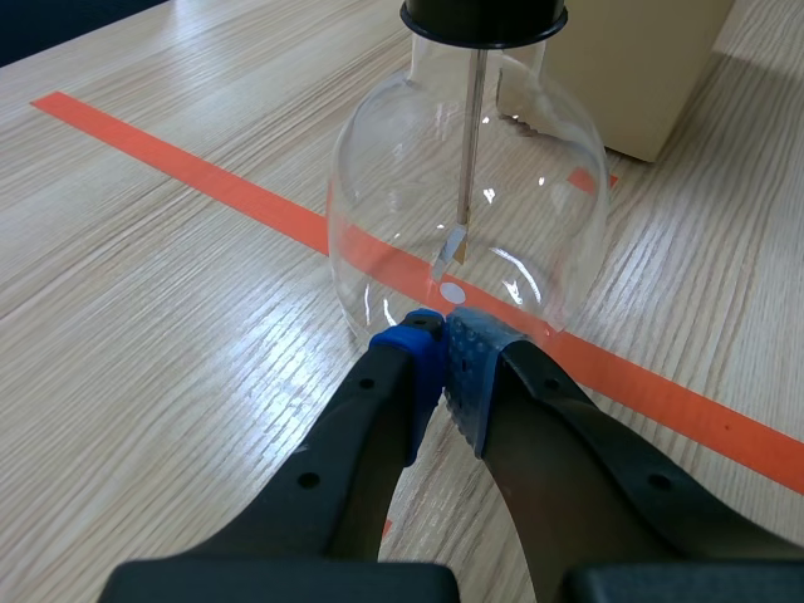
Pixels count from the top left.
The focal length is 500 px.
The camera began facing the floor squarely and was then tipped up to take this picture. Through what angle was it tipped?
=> 39°.
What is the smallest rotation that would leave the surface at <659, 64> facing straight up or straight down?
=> 89°.
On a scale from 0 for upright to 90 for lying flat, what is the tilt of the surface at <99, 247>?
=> 90°.
